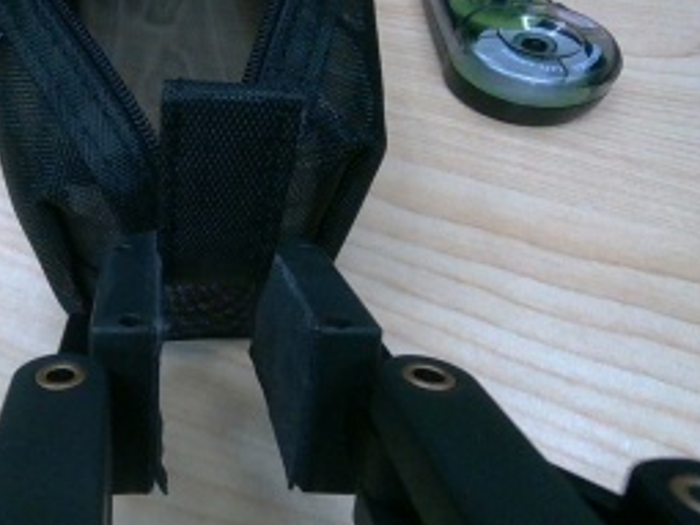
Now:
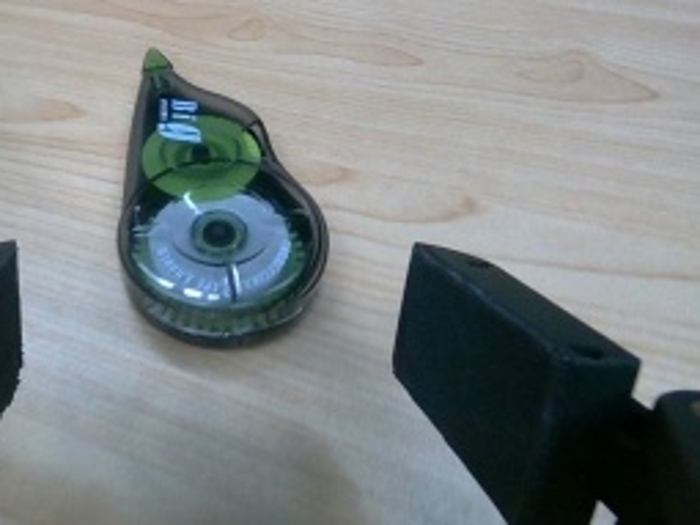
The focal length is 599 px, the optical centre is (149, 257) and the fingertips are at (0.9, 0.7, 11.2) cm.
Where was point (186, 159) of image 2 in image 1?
[489, 4]
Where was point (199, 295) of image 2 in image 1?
[540, 74]
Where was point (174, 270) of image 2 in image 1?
[517, 60]
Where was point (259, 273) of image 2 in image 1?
[582, 62]
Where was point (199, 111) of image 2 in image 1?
out of view
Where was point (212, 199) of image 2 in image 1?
[519, 27]
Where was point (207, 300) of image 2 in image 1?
[546, 77]
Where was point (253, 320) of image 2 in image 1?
[577, 92]
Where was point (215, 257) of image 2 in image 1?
[539, 56]
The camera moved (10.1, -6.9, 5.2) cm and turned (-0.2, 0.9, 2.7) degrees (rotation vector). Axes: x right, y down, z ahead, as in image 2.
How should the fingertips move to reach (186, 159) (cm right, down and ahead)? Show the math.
Same point in image 1: (489, 4)
Lens distortion: small
Corrected for the turn = (489, 4) rotated by (0.2, -0.9, -2.7) degrees = (465, -12)
Parallax in x = 465 - 186 = 279 px
Pixels from centre = 465 - 149 = 316 px
Depth = (focal length * move right - pixels from centre * move ahead) / parallax = (599 * 10.1 - 316 * 5.2) / 279 = (6049.9 - 1643.2) / 279 = 4406.7 / 279 = 15.8 cm
Right of the camera = (x - centre x) * depth / focal length = (186 - 149) * 15.8 / 599 = 1.0 cm
Down from the camera = (y - centre y) * depth / focal length = (159 - 257) * 15.8 / 599 = -2.6 cm
From the fingertips = (right, down, depth) - fingertips = (1.0, -2.6, 15.8) - (0.9, 0.7, 11.2) = (0.1, -3.3, 4.6) cm
Between the fingers? no
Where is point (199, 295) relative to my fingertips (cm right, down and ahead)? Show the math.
Same point in image 1: (540, 74)
Lens distortion: small
Corrected for the turn = (540, 74) rotated by (0.2, -0.9, -2.7) degrees = (518, 56)
Parallax in x = 518 - 199 = 319 px
Pixels from centre = 518 - 149 = 369 px
Depth = (focal length * move right - pixels from centre * move ahead) / parallax = (599 * 10.1 - 369 * 5.2) / 319 = (6049.9 - 1918.8) / 319 = 4131.1 / 319 = 13.0 cm
Right of the camera = (x - centre x) * depth / focal length = (199 - 149) * 13.0 / 599 = 1.1 cm
Down from the camera = (y - centre y) * depth / focal length = (295 - 257) * 13.0 / 599 = 0.8 cm
From the fingertips = (right, down, depth) - fingertips = (1.1, 0.8, 13.0) - (0.9, 0.7, 11.2) = (0.2, 0.1, 1.8) cm
Between the fingers? no
